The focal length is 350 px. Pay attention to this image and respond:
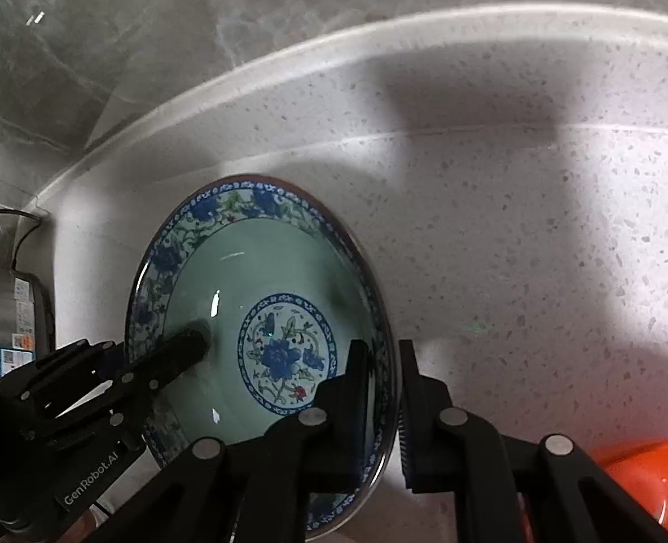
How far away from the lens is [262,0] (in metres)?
0.119

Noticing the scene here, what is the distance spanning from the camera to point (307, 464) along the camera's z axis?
6.7 centimetres

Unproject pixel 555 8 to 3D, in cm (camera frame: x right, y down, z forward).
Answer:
(8.4, -10.5, 8.5)

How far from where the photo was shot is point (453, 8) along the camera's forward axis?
10.6 cm

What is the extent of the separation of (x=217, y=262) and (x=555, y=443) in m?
0.154

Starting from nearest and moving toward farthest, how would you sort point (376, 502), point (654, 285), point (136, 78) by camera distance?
point (654, 285), point (376, 502), point (136, 78)

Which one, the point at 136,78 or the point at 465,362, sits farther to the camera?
the point at 136,78

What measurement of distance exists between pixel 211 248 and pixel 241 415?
3.34 inches

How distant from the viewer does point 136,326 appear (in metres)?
0.159

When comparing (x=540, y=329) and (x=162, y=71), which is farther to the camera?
(x=162, y=71)

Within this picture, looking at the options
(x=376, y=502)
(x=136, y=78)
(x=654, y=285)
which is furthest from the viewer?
(x=136, y=78)

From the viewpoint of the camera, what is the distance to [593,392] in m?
0.107

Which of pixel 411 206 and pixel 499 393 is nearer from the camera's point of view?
pixel 499 393

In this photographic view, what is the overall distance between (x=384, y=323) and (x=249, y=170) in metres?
0.156

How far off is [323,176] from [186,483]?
16.2 centimetres

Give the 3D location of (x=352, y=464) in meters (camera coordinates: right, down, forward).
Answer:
(0.003, 0.042, 0.067)

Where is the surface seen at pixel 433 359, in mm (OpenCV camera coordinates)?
(43, 39, 143)

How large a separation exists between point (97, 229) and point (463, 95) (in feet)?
1.278

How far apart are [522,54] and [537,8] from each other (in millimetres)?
23

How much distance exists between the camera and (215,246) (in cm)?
16.0

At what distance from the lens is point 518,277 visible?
0.430 feet

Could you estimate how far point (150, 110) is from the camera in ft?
0.667

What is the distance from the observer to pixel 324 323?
146mm
